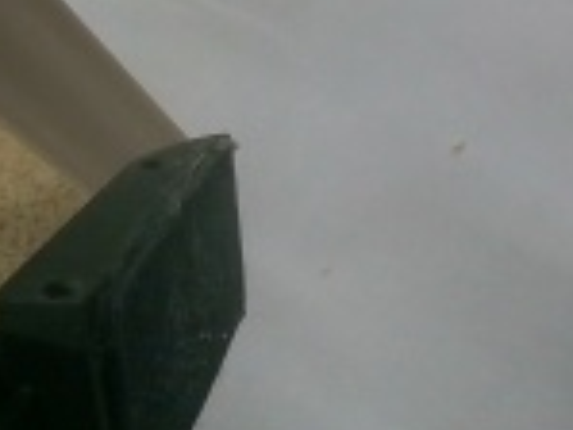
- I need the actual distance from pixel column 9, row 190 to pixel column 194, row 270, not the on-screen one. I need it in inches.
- Around 3.2 inches.
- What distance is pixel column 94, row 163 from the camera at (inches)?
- That's 4.5 inches.
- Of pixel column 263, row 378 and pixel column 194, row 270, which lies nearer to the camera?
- pixel column 194, row 270
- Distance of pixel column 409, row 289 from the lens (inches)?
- Maybe 6.0 inches.
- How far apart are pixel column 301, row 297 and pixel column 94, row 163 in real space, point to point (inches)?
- Close to 2.3 inches.
